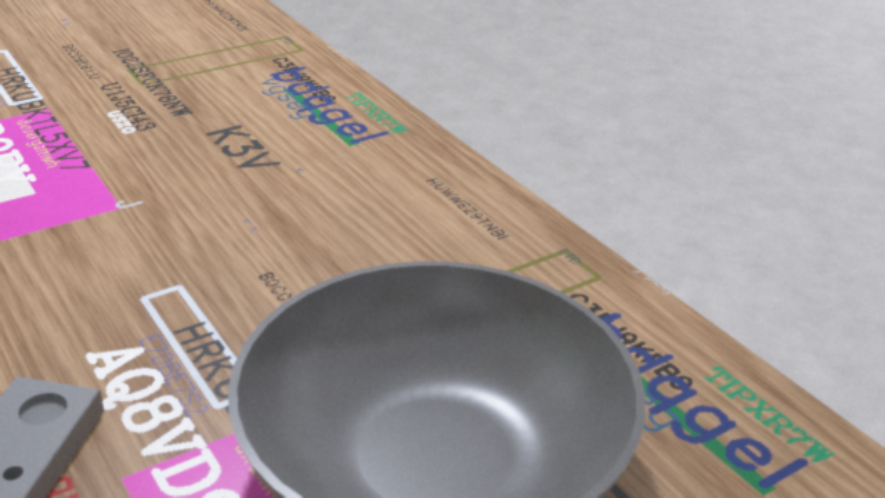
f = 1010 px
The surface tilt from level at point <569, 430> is 39 degrees.
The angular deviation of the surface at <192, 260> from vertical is 90 degrees.
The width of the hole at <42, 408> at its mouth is 17 mm.
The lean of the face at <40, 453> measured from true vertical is 90 degrees.
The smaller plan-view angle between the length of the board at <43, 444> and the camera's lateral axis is 79 degrees.
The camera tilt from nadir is 56 degrees.
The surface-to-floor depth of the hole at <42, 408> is 3 mm.
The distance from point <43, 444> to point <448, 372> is 149 mm.
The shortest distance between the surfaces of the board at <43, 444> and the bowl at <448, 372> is 62 mm.
